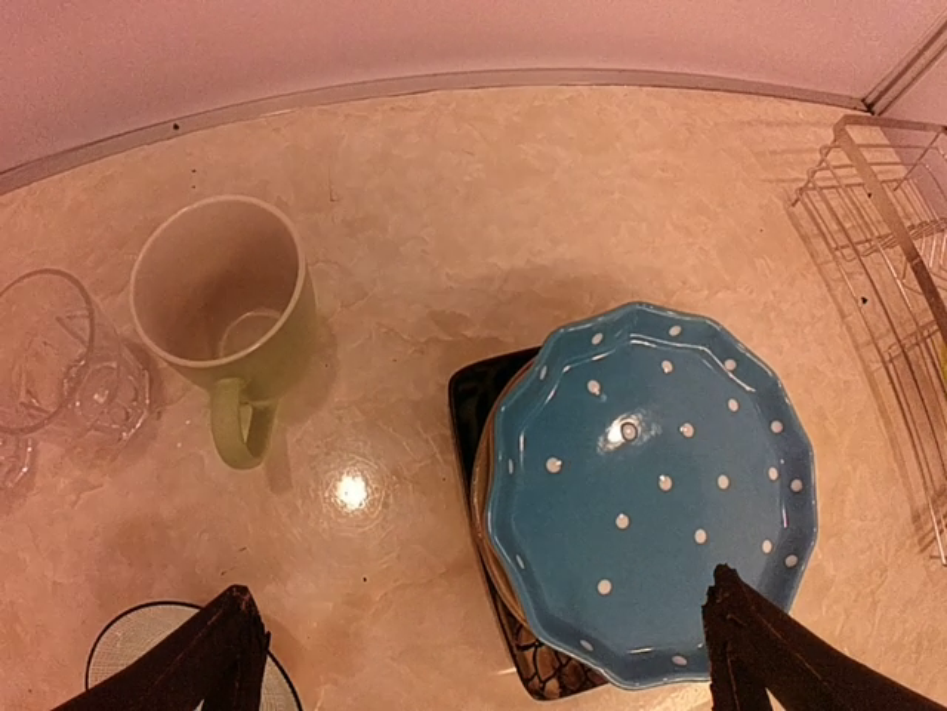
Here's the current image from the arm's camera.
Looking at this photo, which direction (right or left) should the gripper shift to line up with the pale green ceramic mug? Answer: left
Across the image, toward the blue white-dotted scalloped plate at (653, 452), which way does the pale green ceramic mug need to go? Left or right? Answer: right
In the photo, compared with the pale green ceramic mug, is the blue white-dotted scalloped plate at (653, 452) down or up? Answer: down
